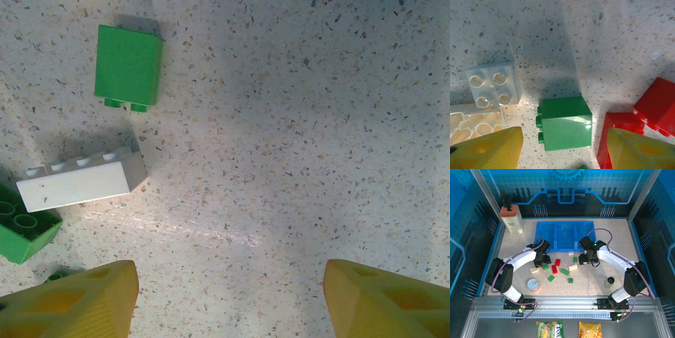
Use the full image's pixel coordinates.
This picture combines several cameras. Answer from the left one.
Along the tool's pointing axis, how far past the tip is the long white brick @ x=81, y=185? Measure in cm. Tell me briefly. 6cm in the pointing direction.
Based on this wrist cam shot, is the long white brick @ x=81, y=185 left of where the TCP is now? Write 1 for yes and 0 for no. 1
